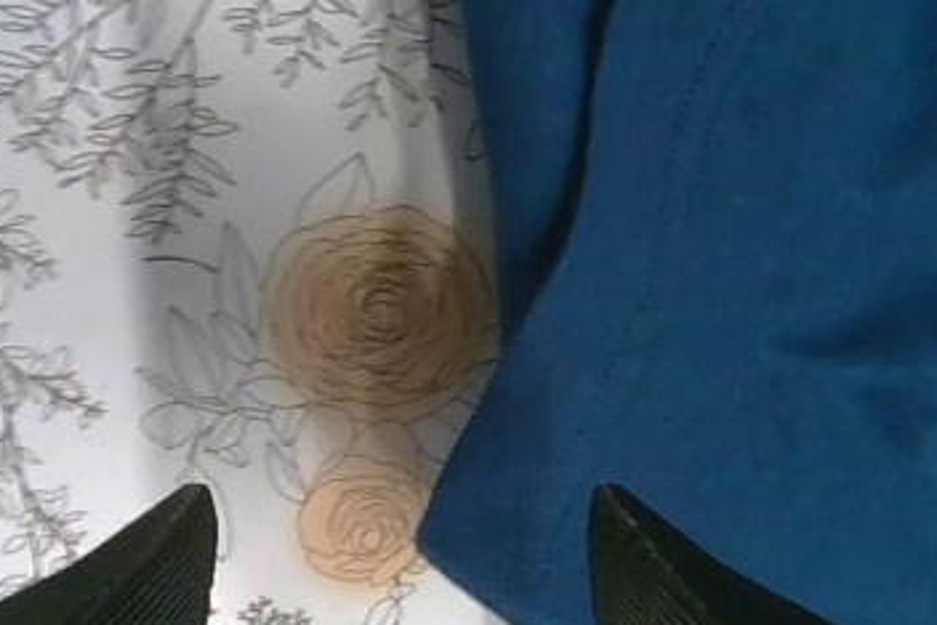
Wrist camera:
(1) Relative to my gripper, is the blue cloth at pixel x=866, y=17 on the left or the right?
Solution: right
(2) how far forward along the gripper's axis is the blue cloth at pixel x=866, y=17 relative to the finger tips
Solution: 6.8 cm
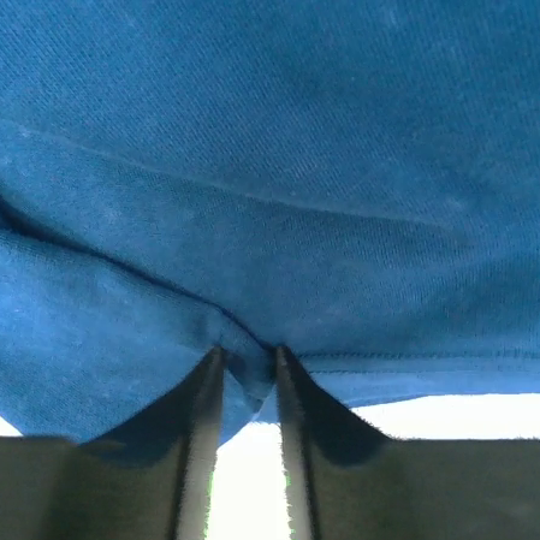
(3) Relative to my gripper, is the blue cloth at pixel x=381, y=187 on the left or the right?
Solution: right
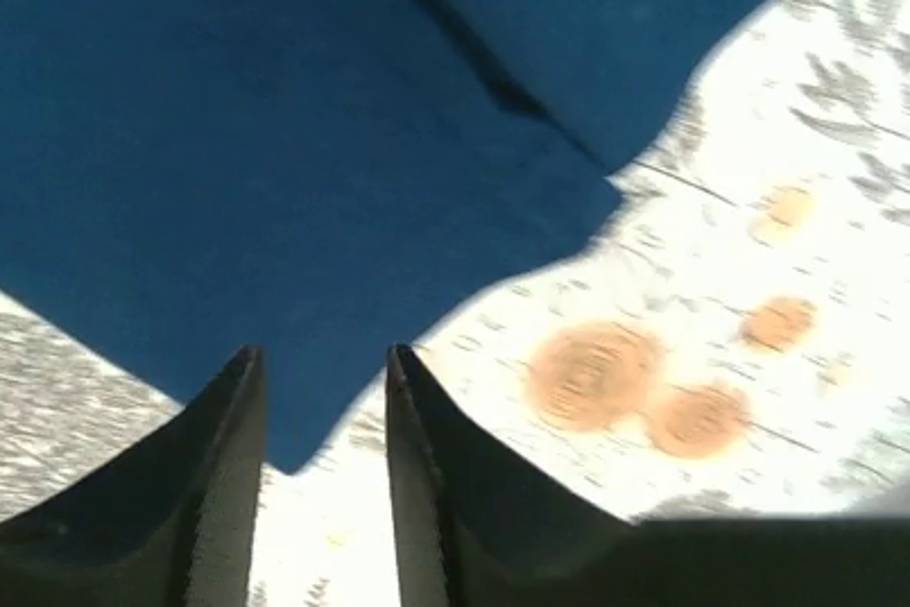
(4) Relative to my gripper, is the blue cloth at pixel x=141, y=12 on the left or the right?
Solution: left
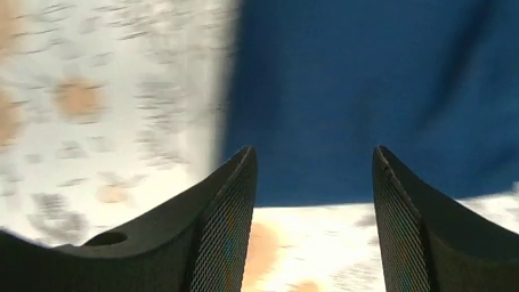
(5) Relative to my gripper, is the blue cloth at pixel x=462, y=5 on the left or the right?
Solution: right
